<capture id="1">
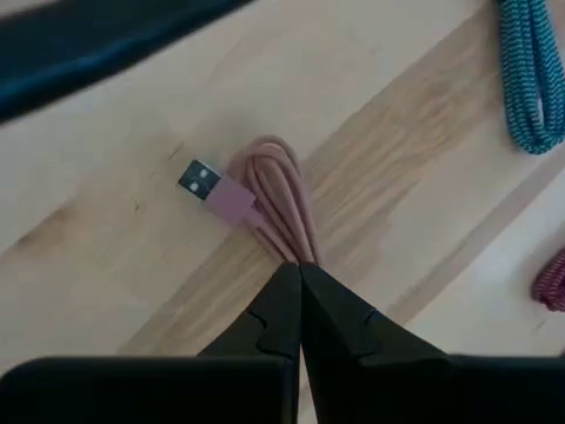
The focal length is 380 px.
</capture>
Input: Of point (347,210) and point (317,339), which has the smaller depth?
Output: point (317,339)
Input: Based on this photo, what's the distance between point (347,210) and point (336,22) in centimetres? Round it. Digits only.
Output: 8
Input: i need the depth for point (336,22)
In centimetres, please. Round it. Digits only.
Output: 16
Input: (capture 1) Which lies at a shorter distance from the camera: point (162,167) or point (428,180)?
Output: point (162,167)
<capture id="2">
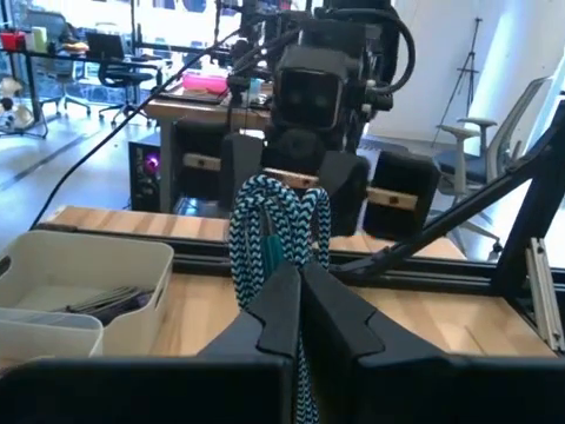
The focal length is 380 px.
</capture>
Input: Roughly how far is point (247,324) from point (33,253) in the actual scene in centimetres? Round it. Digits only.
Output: 49
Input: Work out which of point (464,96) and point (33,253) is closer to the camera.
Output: point (33,253)
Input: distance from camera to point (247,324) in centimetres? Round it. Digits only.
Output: 7
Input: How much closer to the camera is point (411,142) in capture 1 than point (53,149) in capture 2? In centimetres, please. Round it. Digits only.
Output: 311
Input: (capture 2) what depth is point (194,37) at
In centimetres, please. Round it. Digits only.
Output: 393
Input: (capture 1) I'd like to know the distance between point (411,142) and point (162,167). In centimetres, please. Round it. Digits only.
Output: 11
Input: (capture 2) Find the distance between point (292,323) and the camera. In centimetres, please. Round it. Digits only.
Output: 7
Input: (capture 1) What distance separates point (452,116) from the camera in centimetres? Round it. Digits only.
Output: 19
